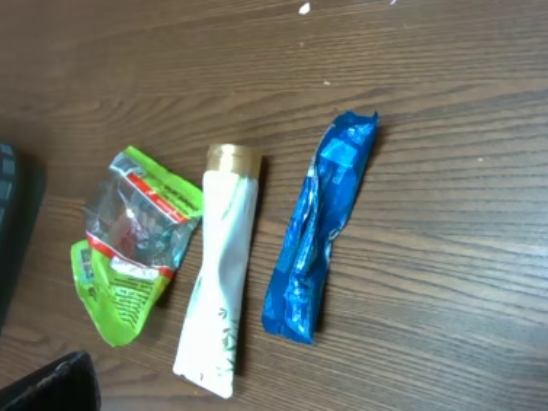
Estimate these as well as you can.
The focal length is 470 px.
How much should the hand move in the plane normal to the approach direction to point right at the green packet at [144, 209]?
176 mm to the left, then 123 mm down
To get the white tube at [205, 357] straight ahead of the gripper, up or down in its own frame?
Down
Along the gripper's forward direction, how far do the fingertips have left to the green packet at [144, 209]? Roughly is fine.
342 mm
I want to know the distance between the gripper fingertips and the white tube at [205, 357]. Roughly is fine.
335 mm
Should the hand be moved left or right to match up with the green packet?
Left
